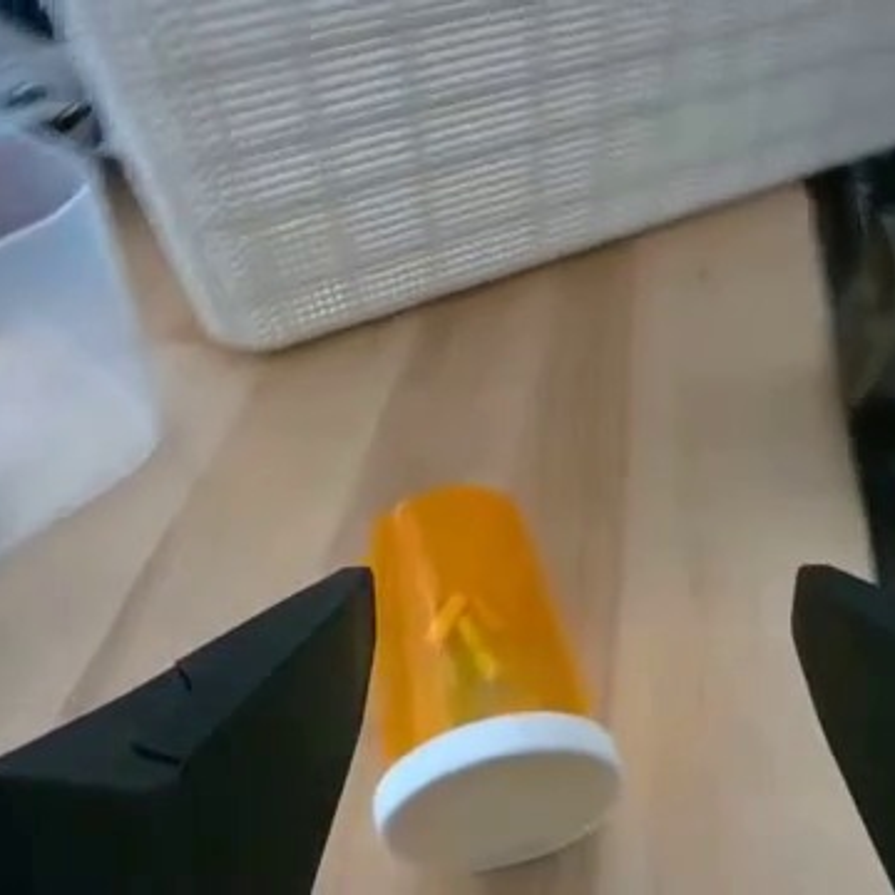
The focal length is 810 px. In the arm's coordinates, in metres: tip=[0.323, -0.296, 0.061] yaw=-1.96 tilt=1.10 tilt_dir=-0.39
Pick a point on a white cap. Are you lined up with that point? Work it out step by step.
White cap: at (495, 781)
Spot straight below the gripper: (577, 717)
Offset right in the picture ≈ -0.014 m
Offset up in the picture ≈ -0.009 m
Picture right, in the arm's axes = (cos(yaw), sin(yaw)) = (cos(-1.96), sin(-1.96)) = (-0.379, -0.925)
Picture up, in the arm's axes = (-sin(yaw), cos(yaw)) = (0.925, -0.379)
Move = offset right * picture right + offset up * picture up = -0.014 * (-0.379, -0.925) + (-0.009) * (0.925, -0.379) = (-0.003, 0.016) m
Goal = tip + move = (0.323, -0.296) + (-0.003, 0.016) = (0.320, -0.280) m
Distance to move = sqrt((-0.003)^2 + 0.016^2) = 0.016 m
Lined up (within 0.02 m)? 0.016 < 0.02, so yes
